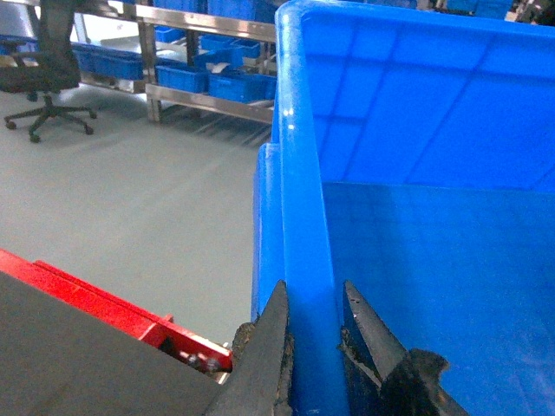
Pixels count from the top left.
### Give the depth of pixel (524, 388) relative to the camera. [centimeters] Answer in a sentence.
Pixel (524, 388) lies at roughly 24.4 cm from the camera.

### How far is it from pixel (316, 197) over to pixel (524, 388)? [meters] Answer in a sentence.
The estimated distance from pixel (524, 388) to pixel (316, 197) is 0.234 m.

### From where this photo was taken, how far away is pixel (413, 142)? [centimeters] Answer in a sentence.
Pixel (413, 142) has a depth from the camera of 29.4 cm.

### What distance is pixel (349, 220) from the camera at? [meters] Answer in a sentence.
Pixel (349, 220) is at a depth of 0.318 m.

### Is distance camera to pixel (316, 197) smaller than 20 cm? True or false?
True.

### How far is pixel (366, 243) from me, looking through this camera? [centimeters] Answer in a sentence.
Along the camera's viewing axis, pixel (366, 243) is 30.3 cm out.

